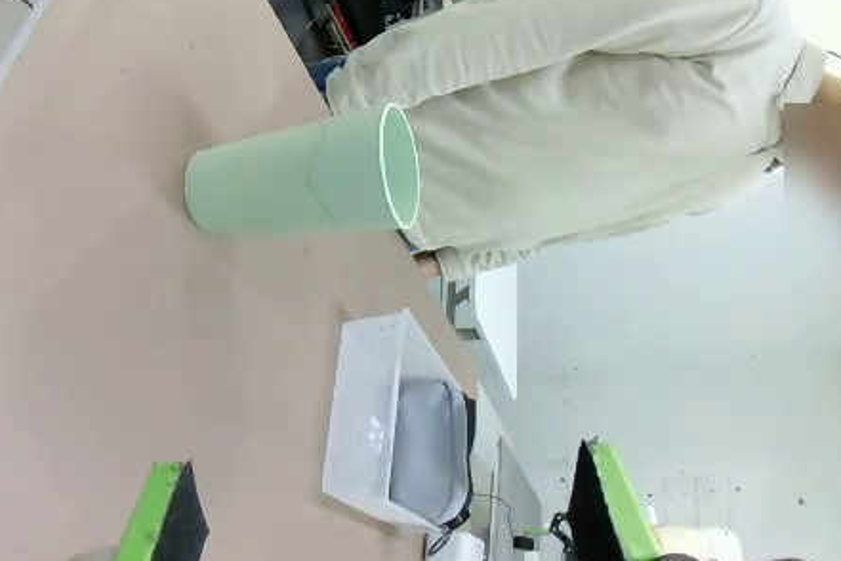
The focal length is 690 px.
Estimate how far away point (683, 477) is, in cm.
310.7
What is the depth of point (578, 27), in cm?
73.6
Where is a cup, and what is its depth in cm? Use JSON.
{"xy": [298, 182], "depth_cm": 45.6}
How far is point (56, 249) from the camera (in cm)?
37.7
